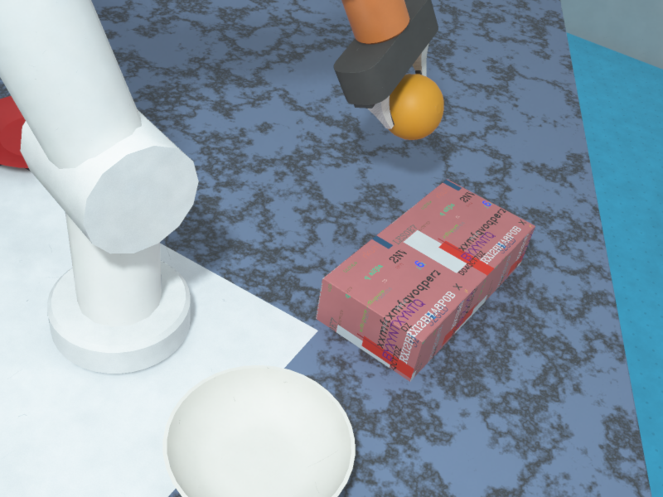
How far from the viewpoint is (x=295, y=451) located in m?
0.607

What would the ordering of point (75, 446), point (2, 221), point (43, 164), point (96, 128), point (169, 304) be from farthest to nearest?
point (2, 221), point (169, 304), point (75, 446), point (43, 164), point (96, 128)

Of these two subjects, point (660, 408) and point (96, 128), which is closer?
point (96, 128)

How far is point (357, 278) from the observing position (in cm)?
69.2

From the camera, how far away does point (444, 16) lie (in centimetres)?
128.1

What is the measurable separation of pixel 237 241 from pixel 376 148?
0.835ft

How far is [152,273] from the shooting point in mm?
629

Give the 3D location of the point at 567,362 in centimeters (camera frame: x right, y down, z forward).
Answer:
(22.5, 10.9, 72.4)

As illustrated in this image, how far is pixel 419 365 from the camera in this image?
680 mm

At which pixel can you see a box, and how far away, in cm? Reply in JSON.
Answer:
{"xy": [423, 277], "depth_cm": 70.5}

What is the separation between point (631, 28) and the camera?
3030 millimetres

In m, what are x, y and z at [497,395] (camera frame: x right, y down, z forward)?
(0.150, 0.132, 0.683)

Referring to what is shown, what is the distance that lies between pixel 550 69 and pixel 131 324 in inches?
32.32

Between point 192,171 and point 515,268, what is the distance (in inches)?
15.85

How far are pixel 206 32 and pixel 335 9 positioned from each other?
23.6 centimetres

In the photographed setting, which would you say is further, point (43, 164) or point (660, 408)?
point (660, 408)

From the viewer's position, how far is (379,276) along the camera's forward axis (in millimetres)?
699

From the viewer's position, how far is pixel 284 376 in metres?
0.629
